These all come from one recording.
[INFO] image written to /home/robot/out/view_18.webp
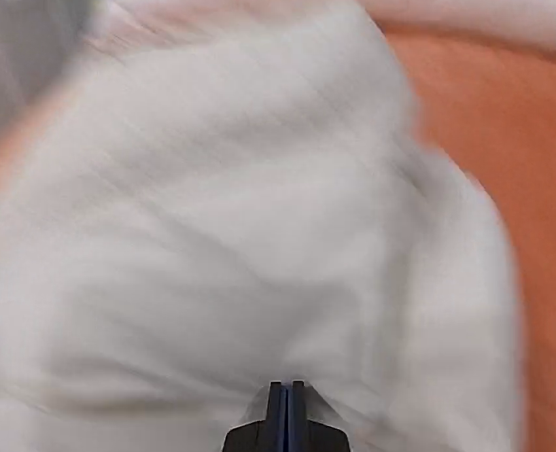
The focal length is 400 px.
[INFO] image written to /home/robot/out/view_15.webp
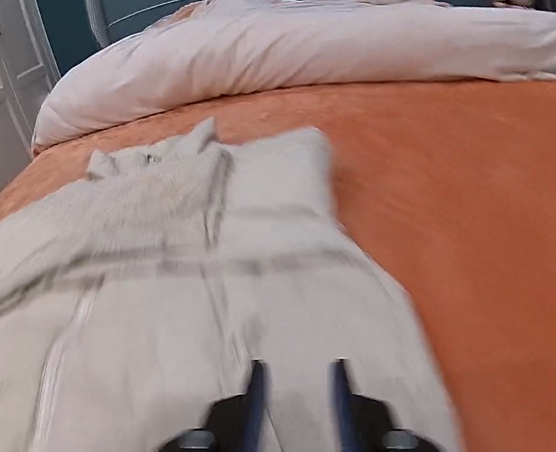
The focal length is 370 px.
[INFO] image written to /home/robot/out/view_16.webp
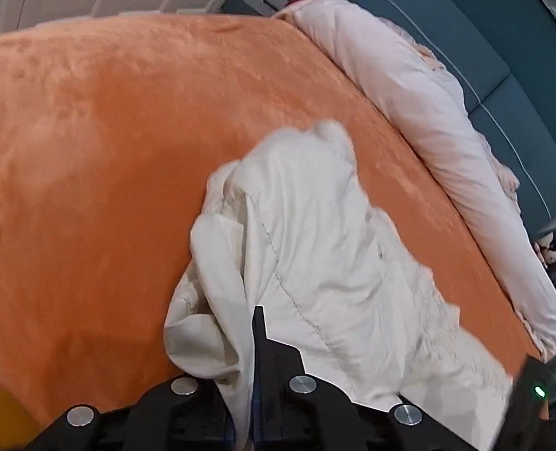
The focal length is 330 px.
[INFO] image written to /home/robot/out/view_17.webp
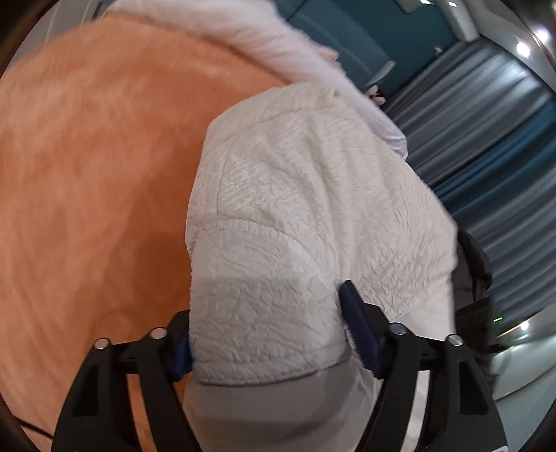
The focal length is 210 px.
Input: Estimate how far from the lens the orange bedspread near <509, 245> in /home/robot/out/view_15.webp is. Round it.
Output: 0.28m.
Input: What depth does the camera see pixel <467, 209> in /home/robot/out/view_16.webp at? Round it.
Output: 0.95m.
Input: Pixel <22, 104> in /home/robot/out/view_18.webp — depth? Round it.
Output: 1.23m.
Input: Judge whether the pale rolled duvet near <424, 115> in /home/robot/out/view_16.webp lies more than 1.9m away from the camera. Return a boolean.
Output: False
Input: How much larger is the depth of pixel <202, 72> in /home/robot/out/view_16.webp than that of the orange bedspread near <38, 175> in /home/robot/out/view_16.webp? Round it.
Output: 0.23m.
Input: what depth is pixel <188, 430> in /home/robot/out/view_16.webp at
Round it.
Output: 0.07m.
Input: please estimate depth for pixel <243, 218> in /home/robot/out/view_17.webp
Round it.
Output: 0.11m.
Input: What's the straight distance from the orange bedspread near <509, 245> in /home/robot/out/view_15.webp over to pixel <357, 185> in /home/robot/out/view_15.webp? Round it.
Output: 0.18m.
